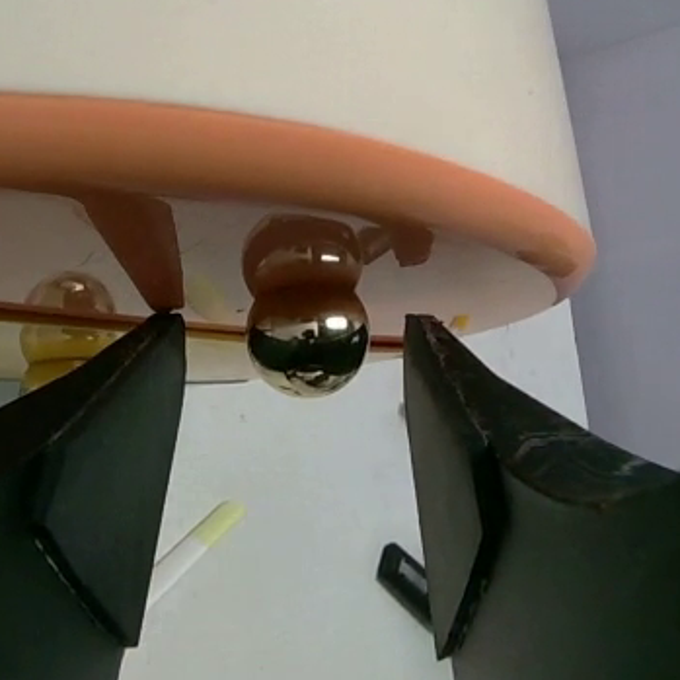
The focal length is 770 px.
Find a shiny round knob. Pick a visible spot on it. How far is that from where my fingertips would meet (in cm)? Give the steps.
Where the fingertips would meet: at (290, 329), depth ≈ 14.9 cm
Shiny round knob: at (304, 332), depth ≈ 13.1 cm
Ahead = object depth − fingertip depth = 13.1 − 14.9 = -1.8 cm
Right of the fingertips ≈ 0.3 cm
Down from the fingertips ≈ -0.1 cm
Straight-line distance = √(ahead² + right² + down²) = √((-1.8)² + 0.3² + (-0.1)²) = 1.8 cm
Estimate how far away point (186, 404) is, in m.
0.39
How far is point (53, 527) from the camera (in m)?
0.08
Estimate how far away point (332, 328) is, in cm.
13.2
